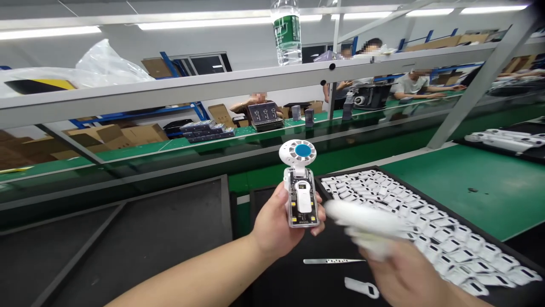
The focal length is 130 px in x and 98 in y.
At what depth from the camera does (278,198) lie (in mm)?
172

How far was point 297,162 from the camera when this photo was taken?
21.4 centimetres

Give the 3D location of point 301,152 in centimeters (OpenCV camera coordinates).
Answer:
(4.0, 0.2, 21.5)

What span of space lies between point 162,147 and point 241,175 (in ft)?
3.547

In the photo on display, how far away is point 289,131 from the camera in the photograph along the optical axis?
1439 millimetres

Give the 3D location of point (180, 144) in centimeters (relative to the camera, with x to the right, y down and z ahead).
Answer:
(-88.3, -8.1, 121.6)

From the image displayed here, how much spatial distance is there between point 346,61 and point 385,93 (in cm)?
156.0

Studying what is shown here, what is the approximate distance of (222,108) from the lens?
294.4 centimetres

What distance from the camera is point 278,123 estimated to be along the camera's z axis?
123.1 cm

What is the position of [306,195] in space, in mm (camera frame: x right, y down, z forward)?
(44, 87, 196)

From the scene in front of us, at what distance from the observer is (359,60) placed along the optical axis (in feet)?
1.101

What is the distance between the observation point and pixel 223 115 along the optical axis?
116.10 inches

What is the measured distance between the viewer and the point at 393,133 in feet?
5.169

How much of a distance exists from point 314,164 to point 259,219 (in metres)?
0.592

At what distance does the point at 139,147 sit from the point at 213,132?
2.947 feet

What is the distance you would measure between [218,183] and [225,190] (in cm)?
6.5

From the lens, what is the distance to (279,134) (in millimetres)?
1434
